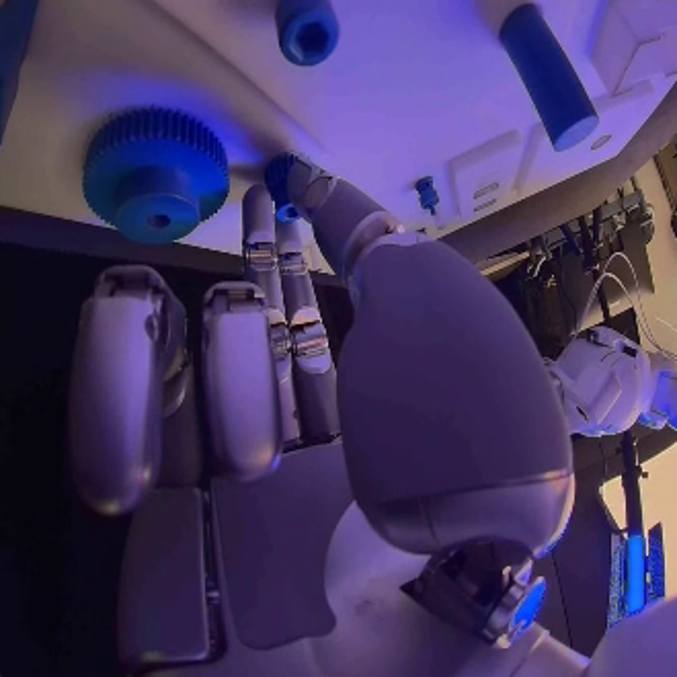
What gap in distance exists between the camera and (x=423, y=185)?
0.549 ft

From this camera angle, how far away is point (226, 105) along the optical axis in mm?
77

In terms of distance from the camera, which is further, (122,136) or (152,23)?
(122,136)

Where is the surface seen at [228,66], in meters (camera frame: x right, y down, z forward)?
(-0.034, -0.063, 0.062)

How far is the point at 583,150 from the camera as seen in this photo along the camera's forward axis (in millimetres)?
159

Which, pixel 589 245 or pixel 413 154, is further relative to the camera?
pixel 589 245

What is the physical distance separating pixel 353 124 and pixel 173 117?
0.070m

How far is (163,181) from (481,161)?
0.574ft

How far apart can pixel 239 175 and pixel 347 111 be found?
2.29 inches

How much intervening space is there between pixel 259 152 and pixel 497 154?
0.145m

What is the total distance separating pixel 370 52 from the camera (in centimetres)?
6.4

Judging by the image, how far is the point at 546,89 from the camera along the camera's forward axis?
51 millimetres

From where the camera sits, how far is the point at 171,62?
2.11 inches

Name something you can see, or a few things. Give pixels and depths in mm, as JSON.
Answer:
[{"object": "short cylinder", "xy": [546, 72], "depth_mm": 49}, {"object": "small round peg", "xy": [308, 19], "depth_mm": 39}, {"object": "toothed gear", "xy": [152, 171], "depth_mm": 78}]

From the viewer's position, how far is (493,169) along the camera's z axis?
0.159 meters

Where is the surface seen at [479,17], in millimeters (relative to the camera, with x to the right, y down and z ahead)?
(42, -75, 52)

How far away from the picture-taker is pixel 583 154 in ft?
0.547

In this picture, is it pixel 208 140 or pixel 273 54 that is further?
pixel 208 140
